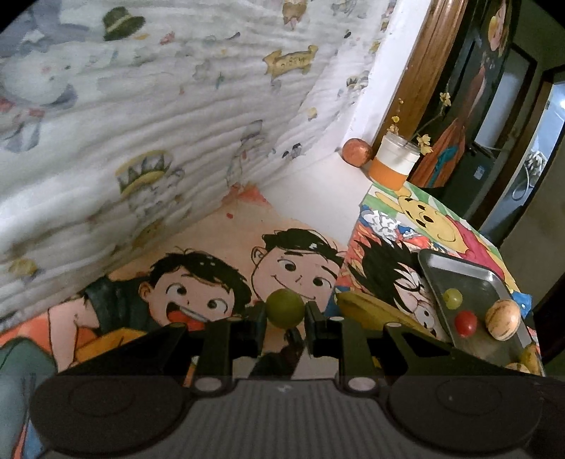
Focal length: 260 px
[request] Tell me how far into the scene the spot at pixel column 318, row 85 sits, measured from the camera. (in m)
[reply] 0.260 meters
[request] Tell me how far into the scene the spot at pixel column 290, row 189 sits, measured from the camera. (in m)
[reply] 0.344 meters
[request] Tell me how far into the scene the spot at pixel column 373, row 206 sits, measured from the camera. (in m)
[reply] 0.397 meters
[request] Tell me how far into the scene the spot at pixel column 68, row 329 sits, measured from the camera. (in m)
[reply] 0.110 meters
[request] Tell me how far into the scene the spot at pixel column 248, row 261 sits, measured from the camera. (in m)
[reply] 0.221 meters
